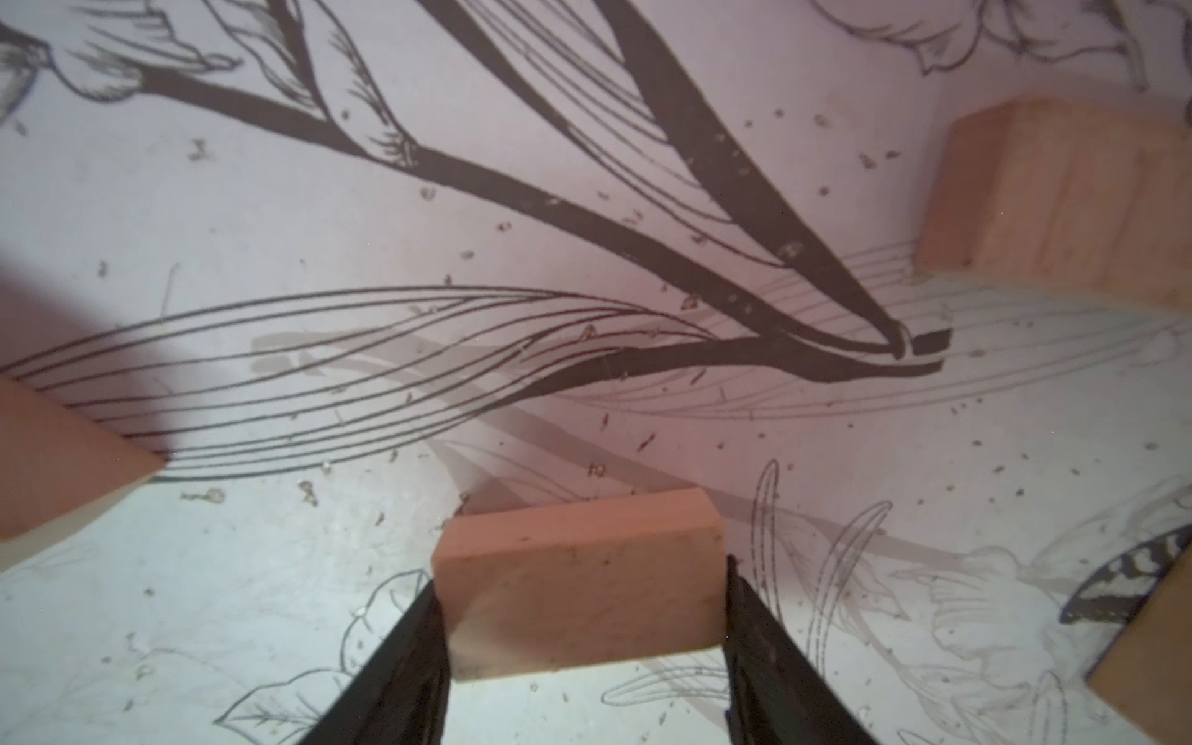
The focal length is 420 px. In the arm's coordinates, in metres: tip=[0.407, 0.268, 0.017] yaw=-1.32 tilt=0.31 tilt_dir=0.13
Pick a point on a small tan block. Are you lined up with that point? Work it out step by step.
Small tan block: at (585, 583)
Where the gripper would land: (590, 603)
Offset right in the picture ≈ -0.001 m
Offset up in the picture ≈ 0.011 m
Picture right, in the arm's axes = (cos(yaw), sin(yaw)) = (cos(-1.32), sin(-1.32)) = (0.248, -0.969)
Picture up, in the arm's axes = (-sin(yaw), cos(yaw)) = (0.969, 0.248)
Move = offset right * picture right + offset up * picture up = -0.001 * (0.248, -0.969) + 0.011 * (0.969, 0.248) = (0.010, 0.004) m
Goal = tip + move = (0.407, 0.268) + (0.010, 0.004) = (0.417, 0.272) m
Distance to move = sqrt(0.010^2 + 0.004^2) = 0.011 m
Lined up (within 0.02 m)? 0.011 < 0.02, so yes
